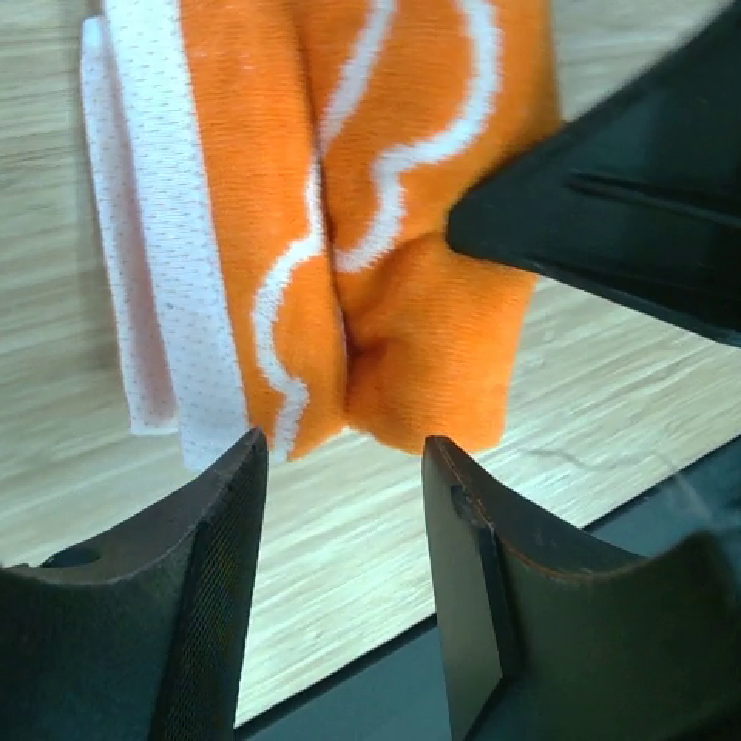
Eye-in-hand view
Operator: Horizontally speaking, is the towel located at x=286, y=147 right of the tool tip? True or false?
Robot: false
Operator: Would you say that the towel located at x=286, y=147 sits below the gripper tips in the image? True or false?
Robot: false
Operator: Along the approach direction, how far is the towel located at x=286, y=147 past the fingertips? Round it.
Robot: about 6 cm
